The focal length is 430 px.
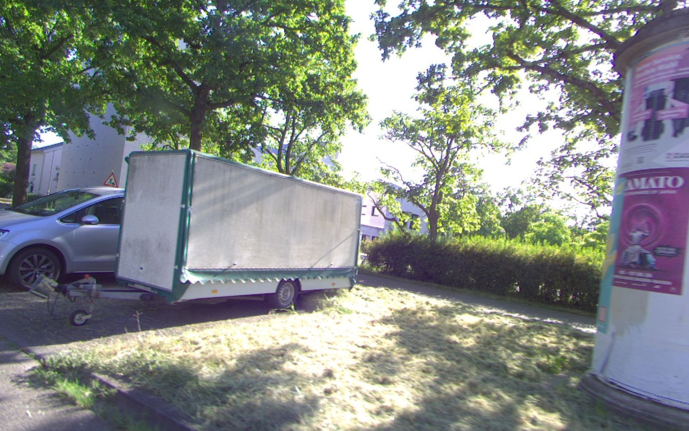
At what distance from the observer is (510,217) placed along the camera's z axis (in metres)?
67.2

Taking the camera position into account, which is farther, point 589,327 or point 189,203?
point 589,327

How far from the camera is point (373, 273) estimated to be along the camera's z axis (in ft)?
59.6

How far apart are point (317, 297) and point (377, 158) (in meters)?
11.6

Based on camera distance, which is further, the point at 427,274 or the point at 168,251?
the point at 427,274

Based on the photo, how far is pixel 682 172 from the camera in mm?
4173

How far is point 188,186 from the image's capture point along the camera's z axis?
221 inches

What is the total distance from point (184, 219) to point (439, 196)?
1446 centimetres

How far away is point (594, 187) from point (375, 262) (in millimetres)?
8687

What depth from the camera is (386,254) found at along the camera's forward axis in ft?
58.7

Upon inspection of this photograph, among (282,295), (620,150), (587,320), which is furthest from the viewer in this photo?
(587,320)

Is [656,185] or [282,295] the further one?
[282,295]

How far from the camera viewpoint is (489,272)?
15.5m

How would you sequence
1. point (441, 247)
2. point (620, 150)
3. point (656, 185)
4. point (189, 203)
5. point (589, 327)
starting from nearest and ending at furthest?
1. point (656, 185)
2. point (620, 150)
3. point (189, 203)
4. point (589, 327)
5. point (441, 247)

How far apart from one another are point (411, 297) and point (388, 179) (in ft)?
30.3

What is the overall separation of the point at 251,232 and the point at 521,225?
61.2 metres

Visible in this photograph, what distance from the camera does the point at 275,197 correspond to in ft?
22.7

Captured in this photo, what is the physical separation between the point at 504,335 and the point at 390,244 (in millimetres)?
10395

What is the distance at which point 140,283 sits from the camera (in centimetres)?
594

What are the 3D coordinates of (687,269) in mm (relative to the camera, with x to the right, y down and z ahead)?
(3323, 503, 4060)

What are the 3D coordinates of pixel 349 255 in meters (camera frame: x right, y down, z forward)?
(0.10, 0.79, 8.82)

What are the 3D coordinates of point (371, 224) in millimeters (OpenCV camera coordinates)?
(3525, 1180, 56340)

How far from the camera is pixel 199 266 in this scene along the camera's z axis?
5827mm
